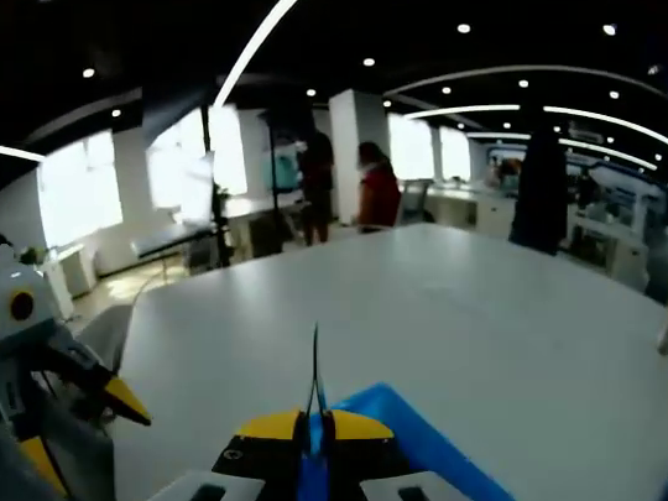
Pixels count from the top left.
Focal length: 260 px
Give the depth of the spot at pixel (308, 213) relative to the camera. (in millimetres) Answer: approximately 2479 millimetres
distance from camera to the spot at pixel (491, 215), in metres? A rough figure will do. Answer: approximately 2.29 metres
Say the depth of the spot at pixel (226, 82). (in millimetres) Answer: approximately 2718 millimetres
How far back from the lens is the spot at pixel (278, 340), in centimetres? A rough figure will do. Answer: approximately 38 centimetres
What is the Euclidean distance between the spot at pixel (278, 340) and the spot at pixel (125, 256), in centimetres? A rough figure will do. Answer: approximately 442 centimetres
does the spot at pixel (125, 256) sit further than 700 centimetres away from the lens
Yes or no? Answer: no
